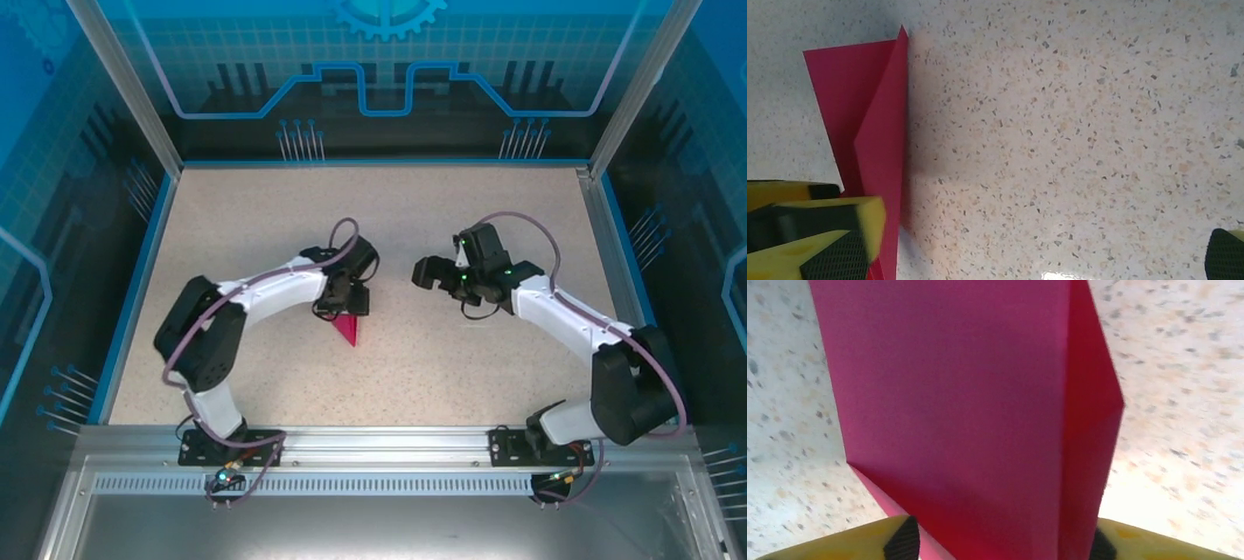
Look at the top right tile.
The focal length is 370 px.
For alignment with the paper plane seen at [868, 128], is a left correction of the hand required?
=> yep
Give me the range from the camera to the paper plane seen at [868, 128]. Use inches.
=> around 9.1 inches
